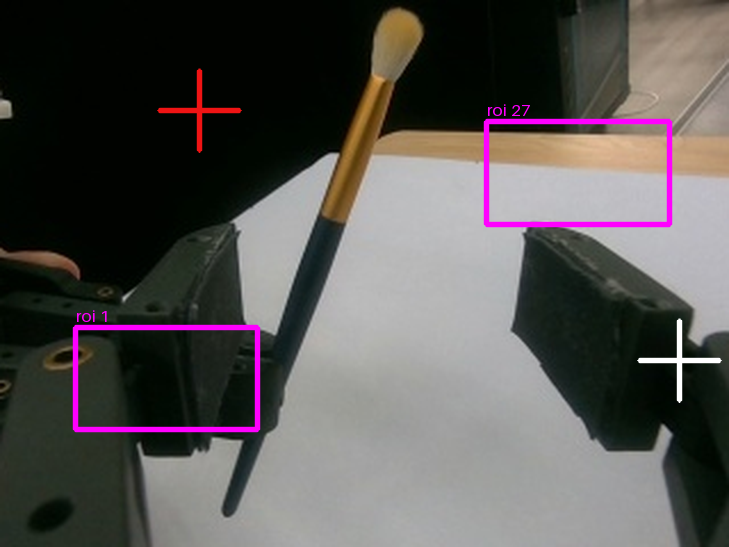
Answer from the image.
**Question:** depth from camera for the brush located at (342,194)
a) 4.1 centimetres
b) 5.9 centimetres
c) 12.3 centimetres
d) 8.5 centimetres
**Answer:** c

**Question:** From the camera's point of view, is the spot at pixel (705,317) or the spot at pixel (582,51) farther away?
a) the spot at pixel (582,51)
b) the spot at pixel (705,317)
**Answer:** a

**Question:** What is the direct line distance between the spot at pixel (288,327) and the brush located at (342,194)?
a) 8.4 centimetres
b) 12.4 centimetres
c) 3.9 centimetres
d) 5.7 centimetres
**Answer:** c

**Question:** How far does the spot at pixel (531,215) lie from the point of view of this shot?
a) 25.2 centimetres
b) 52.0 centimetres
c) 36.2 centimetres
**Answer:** c

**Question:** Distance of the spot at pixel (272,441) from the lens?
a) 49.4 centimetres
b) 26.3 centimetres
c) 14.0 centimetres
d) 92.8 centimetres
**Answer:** b

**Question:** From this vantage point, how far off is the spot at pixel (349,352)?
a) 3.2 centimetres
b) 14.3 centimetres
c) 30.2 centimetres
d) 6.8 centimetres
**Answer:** c

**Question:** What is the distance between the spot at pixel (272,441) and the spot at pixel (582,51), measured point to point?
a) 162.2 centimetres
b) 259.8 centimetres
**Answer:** a

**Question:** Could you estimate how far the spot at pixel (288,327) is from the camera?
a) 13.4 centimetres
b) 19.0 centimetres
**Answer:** a

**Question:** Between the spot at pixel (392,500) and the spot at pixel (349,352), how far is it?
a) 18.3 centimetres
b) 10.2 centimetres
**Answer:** b

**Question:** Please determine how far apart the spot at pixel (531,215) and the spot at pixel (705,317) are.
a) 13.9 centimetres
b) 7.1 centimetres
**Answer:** a

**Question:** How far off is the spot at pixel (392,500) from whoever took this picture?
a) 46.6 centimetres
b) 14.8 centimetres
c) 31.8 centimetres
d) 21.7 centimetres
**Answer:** d

